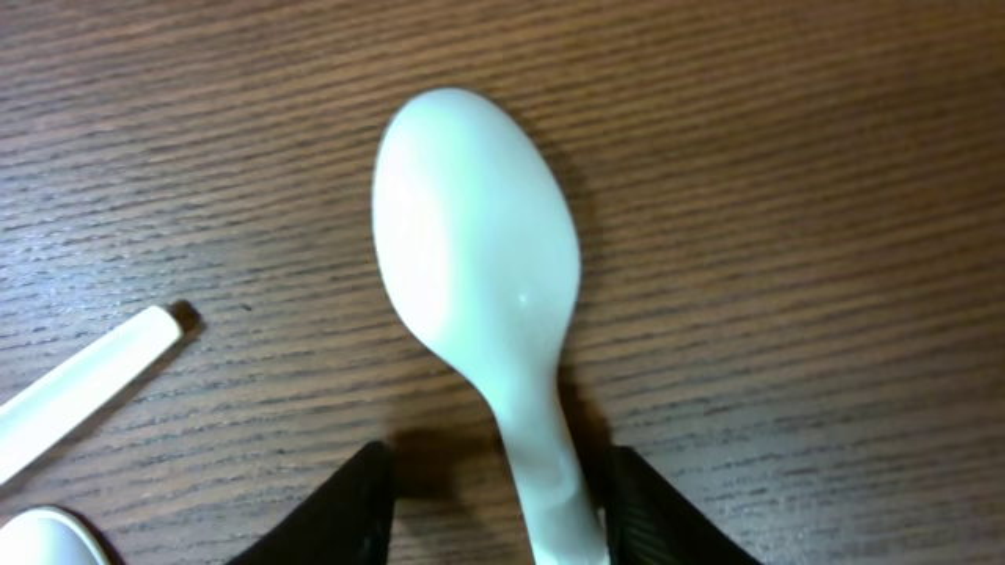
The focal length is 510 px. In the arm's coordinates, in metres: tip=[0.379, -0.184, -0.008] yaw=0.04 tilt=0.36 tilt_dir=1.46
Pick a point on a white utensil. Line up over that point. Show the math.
White utensil: at (54, 405)
Spot straight below the gripper: (495, 456)
Offset right in the image ≈ -0.084 m
Offset up in the image ≈ 0.011 m
Image right, in the arm's axes = (cos(yaw), sin(yaw)) = (cos(0.04), sin(0.04)) = (0.999, 0.040)
Image up, in the arm's axes = (-sin(yaw), cos(yaw)) = (-0.040, 0.999)
Move = offset right · image right + offset up · image up = -0.084 · (0.999, 0.040) + 0.011 · (-0.040, 0.999) = (-0.084, 0.008) m
Target = tip + move = (0.379, -0.184) + (-0.084, 0.008) = (0.295, -0.176) m
Length of the move = √((-0.084)² + 0.008²) = 0.084 m
Already lined up (within 0.02 m)? 0.084 ≥ 0.02, so no
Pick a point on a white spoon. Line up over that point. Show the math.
White spoon: at (473, 220)
Spot straight below the gripper: (495, 456)
Offset right in the image ≈ -0.004 m
Offset up in the image ≈ 0.045 m
Image right, in the arm's axes = (cos(yaw), sin(yaw)) = (cos(0.04), sin(0.04)) = (0.999, 0.040)
Image up, in the arm's axes = (-sin(yaw), cos(yaw)) = (-0.040, 0.999)
Move = offset right · image right + offset up · image up = -0.004 · (0.999, 0.040) + 0.045 · (-0.040, 0.999) = (-0.006, 0.045) m
Target = tip + move = (0.379, -0.184) + (-0.006, 0.045) = (0.373, -0.139) m
Length of the move = √((-0.006)² + 0.045²) = 0.045 m
Already lined up (within 0.02 m)? 0.045 ≥ 0.02, so no
